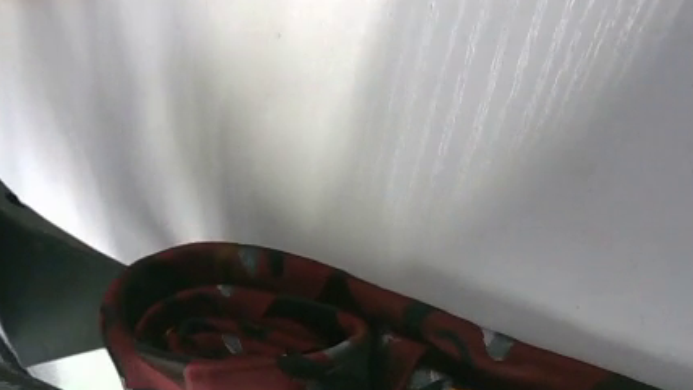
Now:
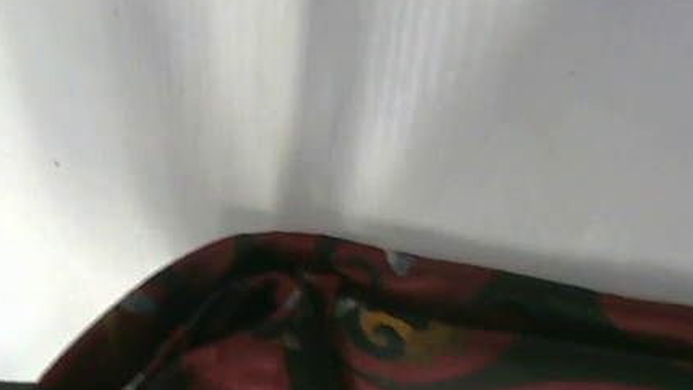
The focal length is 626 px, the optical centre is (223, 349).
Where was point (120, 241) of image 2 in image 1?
hidden
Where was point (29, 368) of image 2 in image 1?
out of view
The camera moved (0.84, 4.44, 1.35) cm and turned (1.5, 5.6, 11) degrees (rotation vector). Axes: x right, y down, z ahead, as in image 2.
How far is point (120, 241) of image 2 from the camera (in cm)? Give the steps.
Match in image 1: hidden, so can't triangulate
Depth ~ 25.1 cm
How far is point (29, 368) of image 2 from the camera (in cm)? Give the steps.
Match in image 1: out of view, so can't triangulate
Depth ~ 38.4 cm
